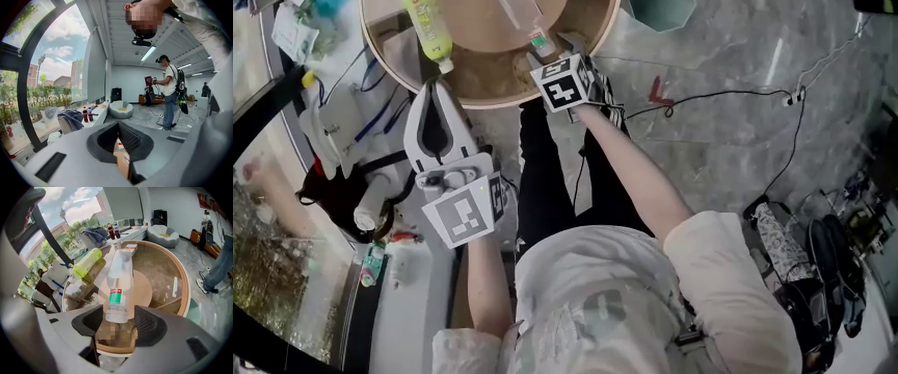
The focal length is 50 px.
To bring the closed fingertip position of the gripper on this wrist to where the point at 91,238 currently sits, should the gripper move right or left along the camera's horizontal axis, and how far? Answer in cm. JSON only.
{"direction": "left", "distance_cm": 27.3}

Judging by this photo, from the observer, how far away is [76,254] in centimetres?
43.3

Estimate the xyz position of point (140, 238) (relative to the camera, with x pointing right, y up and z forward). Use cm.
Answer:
(56.2, 100.0, 111.9)

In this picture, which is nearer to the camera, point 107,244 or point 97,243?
point 97,243

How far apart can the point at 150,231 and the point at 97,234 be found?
4.299 feet

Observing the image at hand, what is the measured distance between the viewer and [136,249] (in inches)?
10.22

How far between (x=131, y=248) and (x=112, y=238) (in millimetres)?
651

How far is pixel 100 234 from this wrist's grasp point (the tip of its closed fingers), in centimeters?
63.4

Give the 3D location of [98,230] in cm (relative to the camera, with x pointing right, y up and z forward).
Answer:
(-21.4, 53.5, 47.0)

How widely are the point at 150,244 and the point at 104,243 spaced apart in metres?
0.548

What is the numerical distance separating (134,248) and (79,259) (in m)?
0.515

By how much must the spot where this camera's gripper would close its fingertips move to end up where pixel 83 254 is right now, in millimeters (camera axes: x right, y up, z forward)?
(-344, 301, 369)

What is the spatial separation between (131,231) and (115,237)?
1.457 ft

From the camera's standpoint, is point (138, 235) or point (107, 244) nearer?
point (107, 244)

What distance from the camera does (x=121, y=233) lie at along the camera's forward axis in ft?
2.772

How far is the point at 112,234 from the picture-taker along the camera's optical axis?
25.26 inches

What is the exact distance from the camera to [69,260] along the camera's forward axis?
49.6 centimetres

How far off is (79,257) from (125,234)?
0.811 m

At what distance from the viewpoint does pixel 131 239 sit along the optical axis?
826 millimetres

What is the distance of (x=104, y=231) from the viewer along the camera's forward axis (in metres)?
0.510

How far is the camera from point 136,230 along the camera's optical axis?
84.3 cm

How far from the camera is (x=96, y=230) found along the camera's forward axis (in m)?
0.459

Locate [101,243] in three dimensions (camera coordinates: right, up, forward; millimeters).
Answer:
(-204, 419, 569)

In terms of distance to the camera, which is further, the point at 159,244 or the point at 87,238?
the point at 159,244
